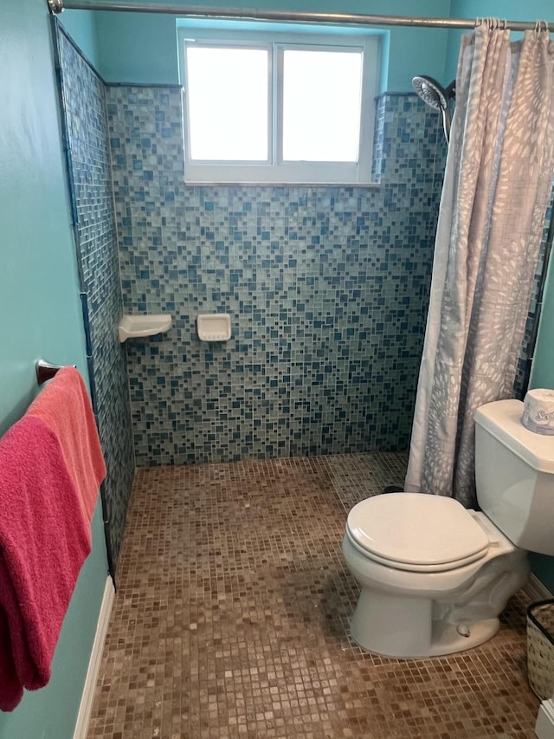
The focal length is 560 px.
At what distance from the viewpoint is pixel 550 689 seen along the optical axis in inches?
63.3

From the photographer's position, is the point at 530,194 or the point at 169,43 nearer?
the point at 530,194

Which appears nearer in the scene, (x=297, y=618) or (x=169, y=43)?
(x=297, y=618)

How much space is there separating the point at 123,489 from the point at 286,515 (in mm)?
729

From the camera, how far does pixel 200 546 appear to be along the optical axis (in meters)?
2.33

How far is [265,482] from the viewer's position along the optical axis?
2.80 meters

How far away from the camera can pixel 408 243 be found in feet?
9.11

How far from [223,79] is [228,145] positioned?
0.29 meters

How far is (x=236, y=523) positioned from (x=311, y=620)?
0.63 meters

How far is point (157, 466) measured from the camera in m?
2.94

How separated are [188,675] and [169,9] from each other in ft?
6.49

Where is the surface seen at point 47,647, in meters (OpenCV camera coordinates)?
(-0.35, 0.42, 0.85)

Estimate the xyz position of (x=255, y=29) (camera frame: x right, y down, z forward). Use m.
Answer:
(-0.10, -1.53, 2.53)

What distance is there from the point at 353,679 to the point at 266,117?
2.38 metres

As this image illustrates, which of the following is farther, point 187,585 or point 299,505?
point 299,505

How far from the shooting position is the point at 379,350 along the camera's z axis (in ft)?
9.58

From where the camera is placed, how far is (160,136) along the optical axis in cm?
247

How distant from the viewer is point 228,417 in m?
2.91

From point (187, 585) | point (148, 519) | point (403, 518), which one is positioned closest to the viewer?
point (403, 518)

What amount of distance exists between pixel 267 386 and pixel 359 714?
159cm

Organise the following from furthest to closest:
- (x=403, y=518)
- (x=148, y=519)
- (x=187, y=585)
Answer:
(x=148, y=519)
(x=187, y=585)
(x=403, y=518)

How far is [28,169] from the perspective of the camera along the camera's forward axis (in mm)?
1253

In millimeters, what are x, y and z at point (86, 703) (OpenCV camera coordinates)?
(-536, 936, 1578)
